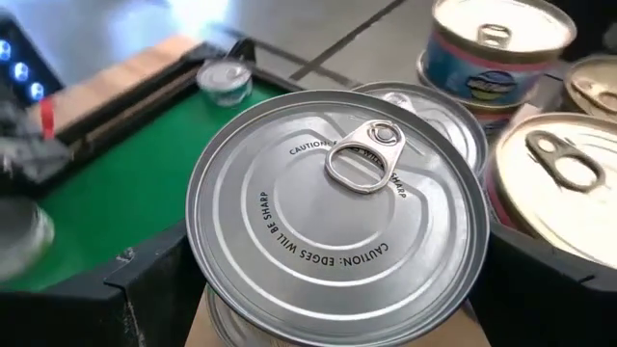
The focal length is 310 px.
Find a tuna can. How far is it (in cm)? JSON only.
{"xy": [309, 240], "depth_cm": 7.9}
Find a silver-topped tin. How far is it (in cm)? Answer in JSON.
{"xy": [418, 99], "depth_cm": 20.3}
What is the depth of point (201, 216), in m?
0.08
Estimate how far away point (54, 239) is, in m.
0.36
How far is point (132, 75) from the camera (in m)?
0.53
